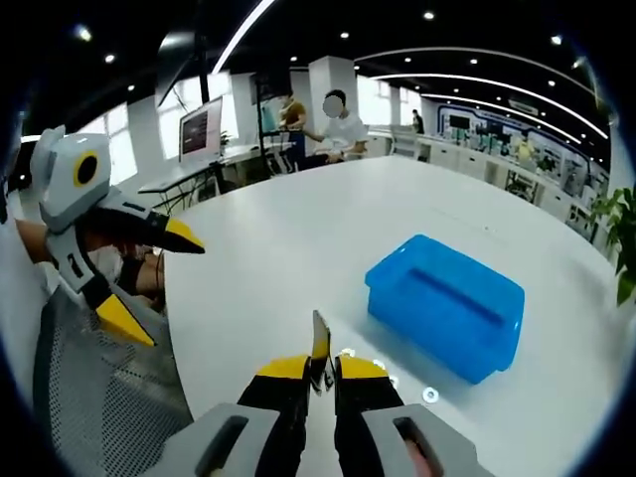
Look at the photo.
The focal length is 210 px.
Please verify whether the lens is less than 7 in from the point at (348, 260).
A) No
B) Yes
A)
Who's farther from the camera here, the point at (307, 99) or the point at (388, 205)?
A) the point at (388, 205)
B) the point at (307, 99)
B)
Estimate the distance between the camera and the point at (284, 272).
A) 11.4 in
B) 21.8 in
A)
